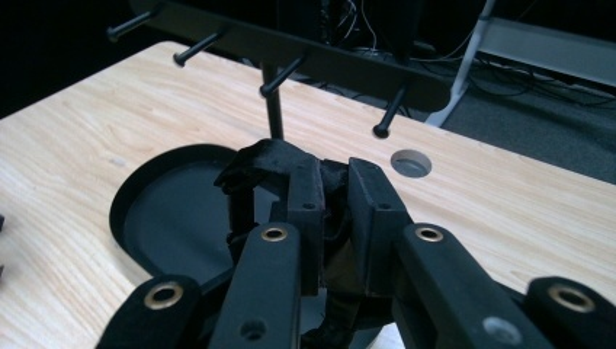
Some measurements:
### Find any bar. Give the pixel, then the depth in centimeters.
(305, 58), 19.6 cm

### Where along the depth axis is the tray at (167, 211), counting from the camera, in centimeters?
34.3 cm.

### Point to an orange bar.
Not in this picture.

